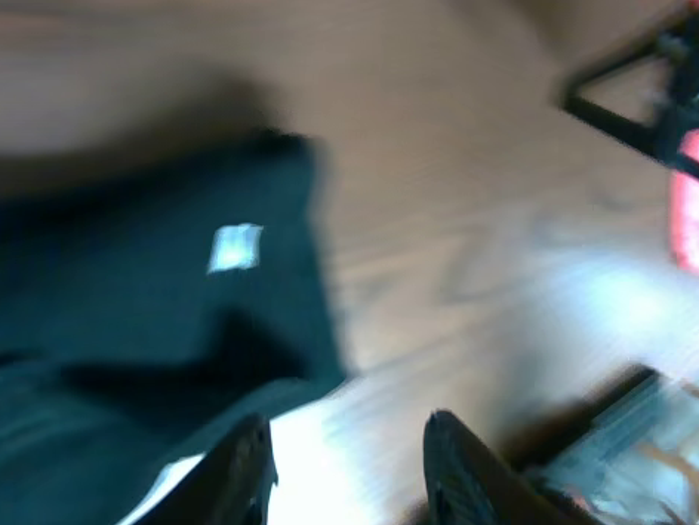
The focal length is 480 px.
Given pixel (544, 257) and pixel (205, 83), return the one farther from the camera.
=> Pixel (544, 257).
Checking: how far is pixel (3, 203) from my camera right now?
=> ~21.6 centimetres.
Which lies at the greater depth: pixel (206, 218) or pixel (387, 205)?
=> Pixel (387, 205).
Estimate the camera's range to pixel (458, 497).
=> ~6.9 centimetres.
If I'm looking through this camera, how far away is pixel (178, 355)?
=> ~26.7 centimetres.
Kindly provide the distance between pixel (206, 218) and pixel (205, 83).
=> ~6.9 centimetres.
